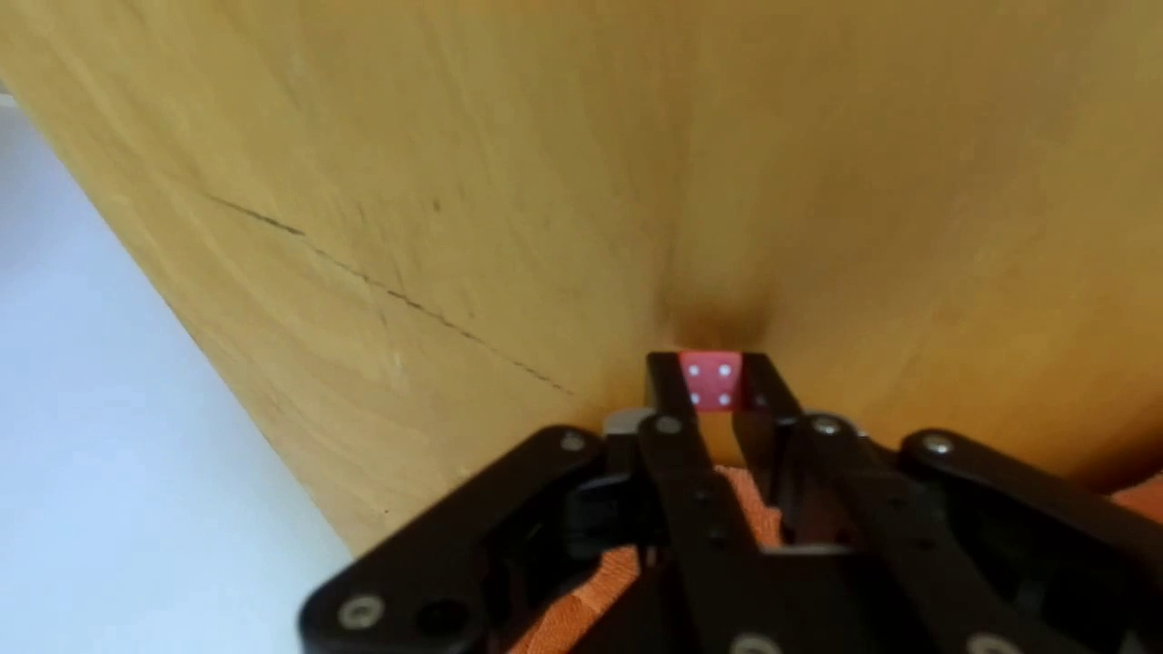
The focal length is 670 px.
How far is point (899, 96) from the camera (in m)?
0.118
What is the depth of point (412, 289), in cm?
17.5
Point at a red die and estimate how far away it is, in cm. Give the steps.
Position in the image: (710, 383)
Endpoints: (710, 351), (710, 411)
Size in pixels = 411 - 351 = 60 px
Actual size ≈ 1.5 cm
Distance from the camera = focal length · actual size / size in pixels = 670 · 1.5 / 60 = 16.8 cm
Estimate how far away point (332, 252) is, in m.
0.169
